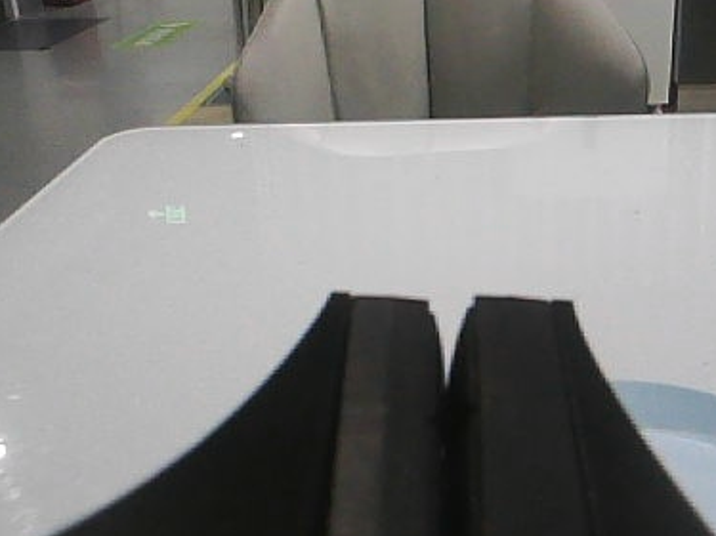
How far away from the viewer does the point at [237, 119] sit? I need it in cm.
107 cm.
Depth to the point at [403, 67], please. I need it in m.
I'd say 1.17 m.
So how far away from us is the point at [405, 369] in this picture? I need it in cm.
Somewhere near 10 cm.
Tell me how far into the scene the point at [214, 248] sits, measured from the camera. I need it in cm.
Roughly 67 cm.
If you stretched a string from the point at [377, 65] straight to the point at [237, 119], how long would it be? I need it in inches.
Roughly 8 in.
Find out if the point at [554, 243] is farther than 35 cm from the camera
yes
